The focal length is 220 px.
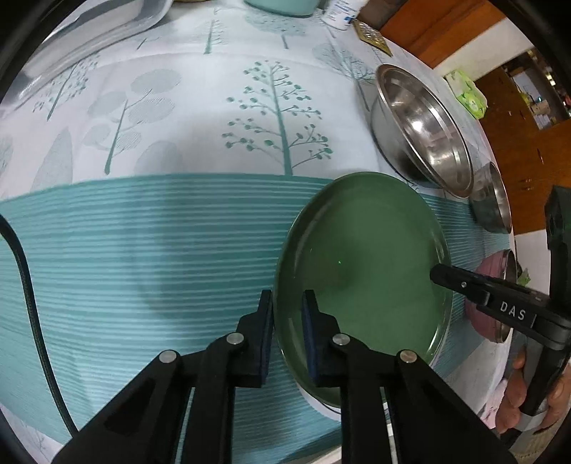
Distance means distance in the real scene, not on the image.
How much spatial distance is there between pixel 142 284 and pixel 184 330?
3.6cm

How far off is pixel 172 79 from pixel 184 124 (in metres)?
0.055

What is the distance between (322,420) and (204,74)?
0.969 feet

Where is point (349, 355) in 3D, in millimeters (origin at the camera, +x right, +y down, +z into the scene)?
(23, 40, 68)

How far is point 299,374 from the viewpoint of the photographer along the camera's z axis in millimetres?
113

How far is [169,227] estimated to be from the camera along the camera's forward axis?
0.116 metres

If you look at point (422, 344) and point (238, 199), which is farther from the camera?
point (422, 344)

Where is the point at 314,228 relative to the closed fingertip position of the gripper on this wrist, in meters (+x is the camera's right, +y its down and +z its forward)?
(0.019, -0.043, 0.004)

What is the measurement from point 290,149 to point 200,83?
0.094m

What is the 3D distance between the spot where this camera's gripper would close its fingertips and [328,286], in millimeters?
30

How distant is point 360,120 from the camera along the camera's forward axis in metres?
0.179

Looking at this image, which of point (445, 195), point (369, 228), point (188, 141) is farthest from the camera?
point (445, 195)

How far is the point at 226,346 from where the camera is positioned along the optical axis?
0.072m

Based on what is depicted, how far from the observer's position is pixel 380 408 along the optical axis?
1.72 inches

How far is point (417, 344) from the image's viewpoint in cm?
15.7

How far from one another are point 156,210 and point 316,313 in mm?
106

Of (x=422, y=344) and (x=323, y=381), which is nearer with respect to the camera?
(x=323, y=381)

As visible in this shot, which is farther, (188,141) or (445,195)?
(445,195)

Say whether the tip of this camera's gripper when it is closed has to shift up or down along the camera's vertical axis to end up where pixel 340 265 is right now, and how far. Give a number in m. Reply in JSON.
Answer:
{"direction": "up", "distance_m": 0.020}

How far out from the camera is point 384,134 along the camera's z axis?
0.154 m

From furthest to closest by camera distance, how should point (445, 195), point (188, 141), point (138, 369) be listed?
point (445, 195) → point (188, 141) → point (138, 369)

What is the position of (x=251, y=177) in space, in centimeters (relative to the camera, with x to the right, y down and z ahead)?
(-2.1, -4.1, 13.6)

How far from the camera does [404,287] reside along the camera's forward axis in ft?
0.527

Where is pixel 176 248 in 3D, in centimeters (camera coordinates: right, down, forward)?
(-6.2, 0.4, 11.6)

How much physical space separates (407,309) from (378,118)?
164 mm

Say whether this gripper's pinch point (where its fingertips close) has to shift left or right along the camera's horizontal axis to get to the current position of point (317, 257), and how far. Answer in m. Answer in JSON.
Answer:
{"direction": "right", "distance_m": 0.021}

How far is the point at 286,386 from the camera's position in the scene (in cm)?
12.5
